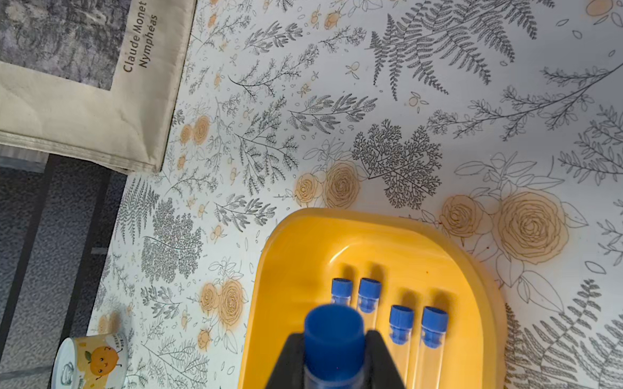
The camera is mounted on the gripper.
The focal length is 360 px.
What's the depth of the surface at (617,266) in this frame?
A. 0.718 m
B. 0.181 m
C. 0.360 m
B. 0.181 m
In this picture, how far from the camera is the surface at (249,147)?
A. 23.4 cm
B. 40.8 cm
B. 40.8 cm
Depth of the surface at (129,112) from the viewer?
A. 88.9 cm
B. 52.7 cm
B. 52.7 cm
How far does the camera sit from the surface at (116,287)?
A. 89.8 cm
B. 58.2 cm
B. 58.2 cm
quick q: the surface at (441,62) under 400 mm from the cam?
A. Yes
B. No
A. Yes
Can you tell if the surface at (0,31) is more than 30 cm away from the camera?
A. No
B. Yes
B. Yes
